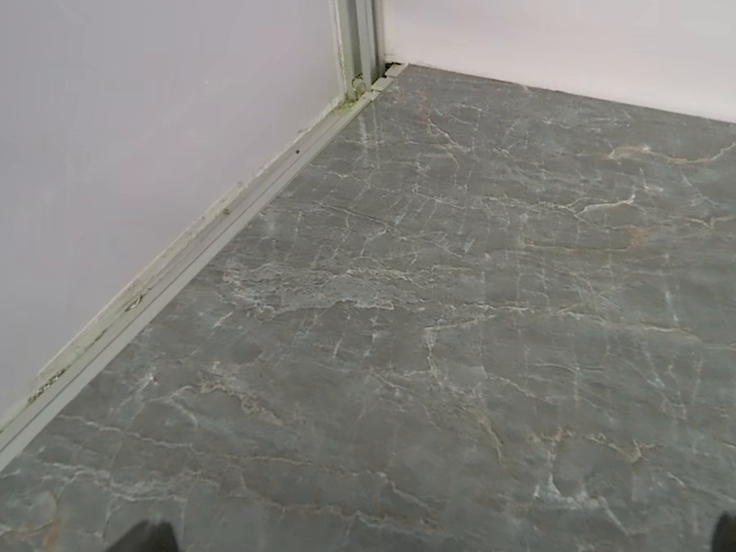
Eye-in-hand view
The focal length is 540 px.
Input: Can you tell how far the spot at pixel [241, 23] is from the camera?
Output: 37 cm or so.
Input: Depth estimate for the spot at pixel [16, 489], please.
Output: It's 24 cm away.
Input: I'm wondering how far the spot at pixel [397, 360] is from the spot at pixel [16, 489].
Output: I get 16 cm.
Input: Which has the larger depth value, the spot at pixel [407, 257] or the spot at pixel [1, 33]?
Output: The spot at pixel [407, 257] is more distant.
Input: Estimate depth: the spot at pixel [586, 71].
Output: Somewhere near 43 cm.
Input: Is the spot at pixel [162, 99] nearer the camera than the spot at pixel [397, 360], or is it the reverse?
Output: It looks like the spot at pixel [397, 360] is nearer.
